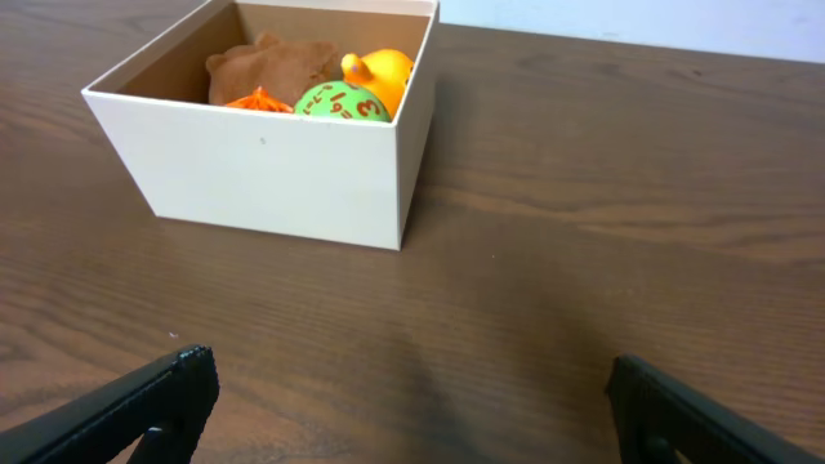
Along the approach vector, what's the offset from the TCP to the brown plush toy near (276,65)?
26.6 centimeters
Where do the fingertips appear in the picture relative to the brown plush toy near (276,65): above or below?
Below
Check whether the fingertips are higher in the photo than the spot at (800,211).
No
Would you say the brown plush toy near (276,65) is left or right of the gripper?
Left
